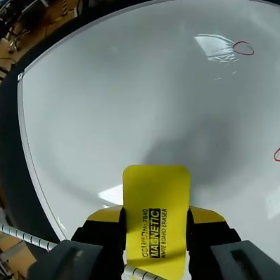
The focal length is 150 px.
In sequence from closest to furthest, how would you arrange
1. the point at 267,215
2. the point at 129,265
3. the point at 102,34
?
the point at 129,265
the point at 267,215
the point at 102,34

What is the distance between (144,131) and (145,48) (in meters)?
0.11

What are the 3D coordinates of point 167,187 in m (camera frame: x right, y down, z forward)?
(0.018, 0.032, 0.094)

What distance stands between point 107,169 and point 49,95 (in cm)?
14.5

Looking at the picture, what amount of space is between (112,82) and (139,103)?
4.5cm

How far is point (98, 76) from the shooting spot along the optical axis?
6.97 inches

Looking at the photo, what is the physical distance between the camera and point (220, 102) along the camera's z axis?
0.15 metres

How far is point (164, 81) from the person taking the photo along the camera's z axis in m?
0.16

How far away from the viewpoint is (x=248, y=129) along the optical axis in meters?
0.14

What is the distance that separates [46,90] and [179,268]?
0.27m

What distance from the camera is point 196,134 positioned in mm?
154

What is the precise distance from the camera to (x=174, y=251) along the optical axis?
0.272ft

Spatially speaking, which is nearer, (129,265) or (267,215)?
(129,265)

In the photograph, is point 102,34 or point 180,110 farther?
point 102,34

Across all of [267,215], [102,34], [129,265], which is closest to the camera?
[129,265]

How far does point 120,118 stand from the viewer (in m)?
0.17

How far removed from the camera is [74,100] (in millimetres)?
180

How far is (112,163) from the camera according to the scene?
0.17m

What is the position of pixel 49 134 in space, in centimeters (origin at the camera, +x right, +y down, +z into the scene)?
(-13.1, -0.9, 18.3)

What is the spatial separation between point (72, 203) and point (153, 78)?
0.19 meters

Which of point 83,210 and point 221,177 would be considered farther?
point 83,210

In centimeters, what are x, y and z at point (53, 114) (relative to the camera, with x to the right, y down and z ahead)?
(-12.4, -3.7, 18.4)

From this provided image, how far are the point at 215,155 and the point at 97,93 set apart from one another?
15.9cm
